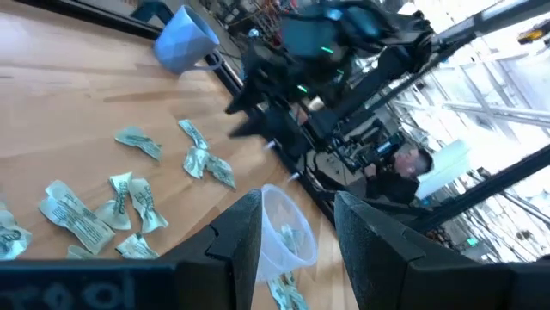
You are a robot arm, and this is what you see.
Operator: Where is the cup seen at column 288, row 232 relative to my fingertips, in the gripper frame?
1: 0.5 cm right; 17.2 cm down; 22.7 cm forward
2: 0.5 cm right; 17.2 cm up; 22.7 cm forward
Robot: 1
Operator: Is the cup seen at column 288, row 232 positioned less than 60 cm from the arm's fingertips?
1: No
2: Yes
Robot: 2
